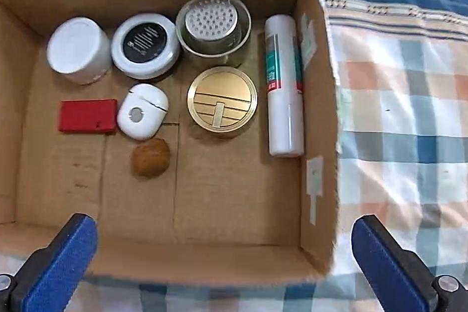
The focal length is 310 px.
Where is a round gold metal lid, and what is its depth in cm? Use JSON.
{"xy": [221, 97], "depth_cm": 27.6}
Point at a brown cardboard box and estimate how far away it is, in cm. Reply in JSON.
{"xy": [232, 214], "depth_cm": 28.0}
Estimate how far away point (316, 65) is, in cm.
23.2
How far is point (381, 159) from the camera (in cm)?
27.6
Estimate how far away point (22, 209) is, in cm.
29.9
